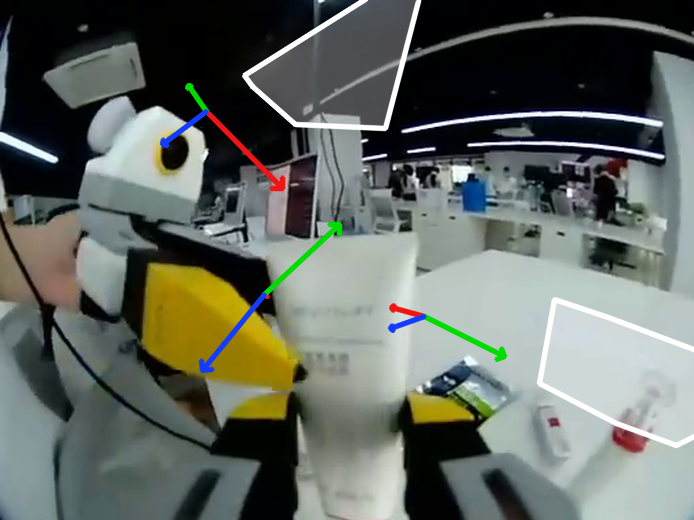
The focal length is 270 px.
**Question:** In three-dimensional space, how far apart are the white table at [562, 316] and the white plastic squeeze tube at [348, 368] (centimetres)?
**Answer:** My estimate is 63.0 cm.

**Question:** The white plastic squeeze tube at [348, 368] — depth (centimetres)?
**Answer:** Approximately 9.4 cm.

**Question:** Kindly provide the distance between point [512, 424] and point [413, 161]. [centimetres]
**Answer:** I'd say 590.4 cm.

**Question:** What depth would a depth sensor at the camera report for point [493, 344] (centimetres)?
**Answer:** About 42.9 cm.

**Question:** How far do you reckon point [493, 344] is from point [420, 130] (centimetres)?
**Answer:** Roughly 573.9 cm.

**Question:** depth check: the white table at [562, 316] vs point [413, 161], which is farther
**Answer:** Point [413, 161] is further away.

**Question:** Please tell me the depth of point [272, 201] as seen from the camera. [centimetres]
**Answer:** It's 83.7 cm away.

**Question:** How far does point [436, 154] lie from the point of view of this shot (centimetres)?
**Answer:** It's roughly 543.7 cm from the lens.

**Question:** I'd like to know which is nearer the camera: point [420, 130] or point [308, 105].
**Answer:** Point [308, 105] sits closer.

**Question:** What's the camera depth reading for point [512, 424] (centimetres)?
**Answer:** Approximately 24.6 cm.

